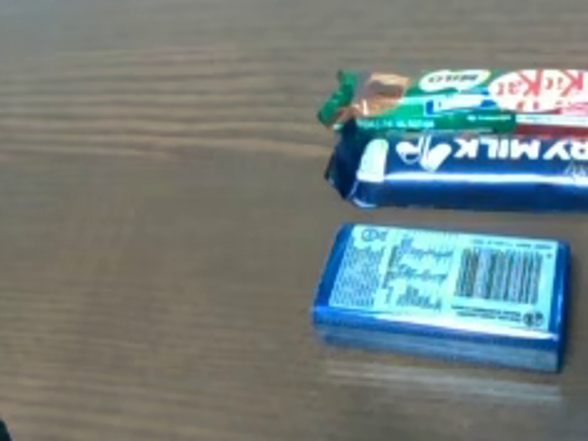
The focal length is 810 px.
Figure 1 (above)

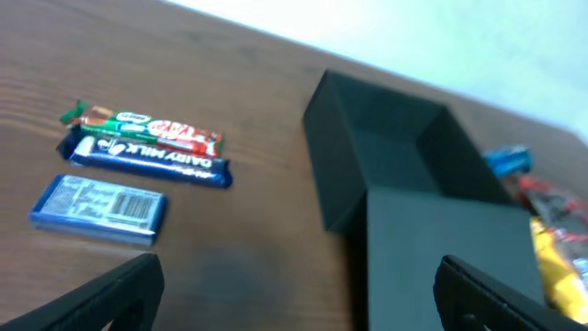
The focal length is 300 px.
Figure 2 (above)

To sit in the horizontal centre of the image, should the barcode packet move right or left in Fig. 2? right
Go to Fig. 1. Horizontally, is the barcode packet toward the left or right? right
